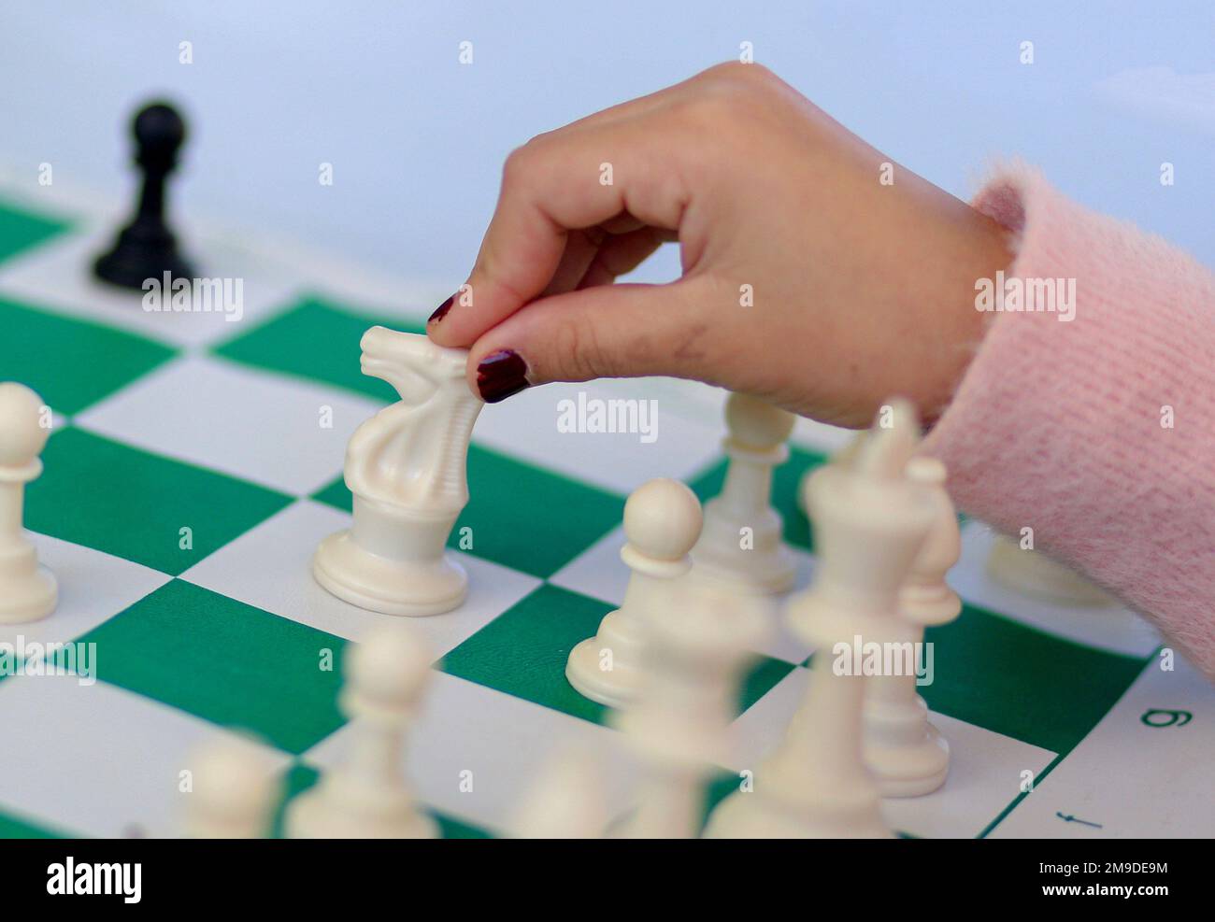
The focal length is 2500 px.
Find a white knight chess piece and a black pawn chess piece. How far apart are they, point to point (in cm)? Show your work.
White knight chess piece: pixel (405, 482), depth: about 50.4 cm
Black pawn chess piece: pixel (150, 221), depth: about 64.5 cm
Offset in the image plane: about 10.2 cm
Depth offset = 64.5 - 50.4 = 14.1 cm
Straight-line distance = sqrt(offset in the image plane^2 + depth offset^2) = sqrt(10.2^2 + 14.1^2) = 17.4 cm
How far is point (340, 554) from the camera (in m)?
0.51
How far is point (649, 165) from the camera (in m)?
0.48
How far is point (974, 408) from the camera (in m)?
0.46
